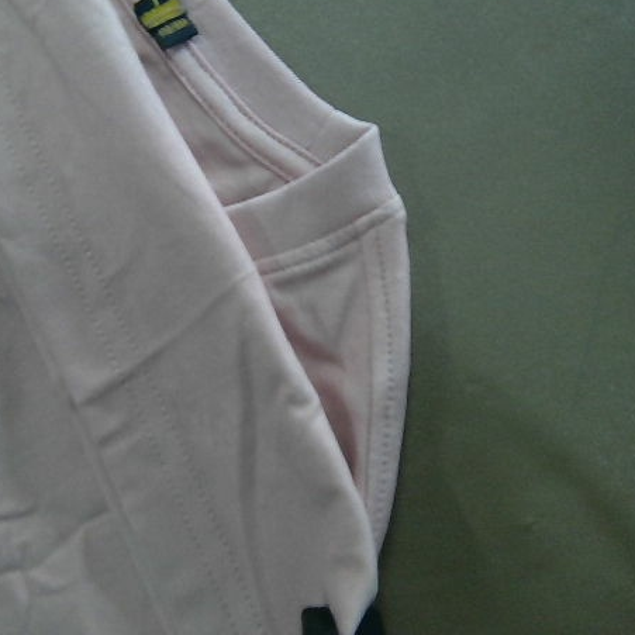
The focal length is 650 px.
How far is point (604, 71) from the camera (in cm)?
17.5
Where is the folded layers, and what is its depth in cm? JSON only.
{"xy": [299, 494], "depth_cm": 15.9}
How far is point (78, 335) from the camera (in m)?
0.167
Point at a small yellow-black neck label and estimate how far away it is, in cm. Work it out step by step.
Position in the image: (166, 17)
Opposite edges: (147, 30), (183, 8)
Size in pixels = √((183 - 147)² + (30 - 8)²) = 42 px
Actual size ≈ 1.2 cm
Depth = focal length · actual size / size in pixels = 650 · 1.2 / 42 = 18.6 cm
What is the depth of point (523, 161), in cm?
17.3
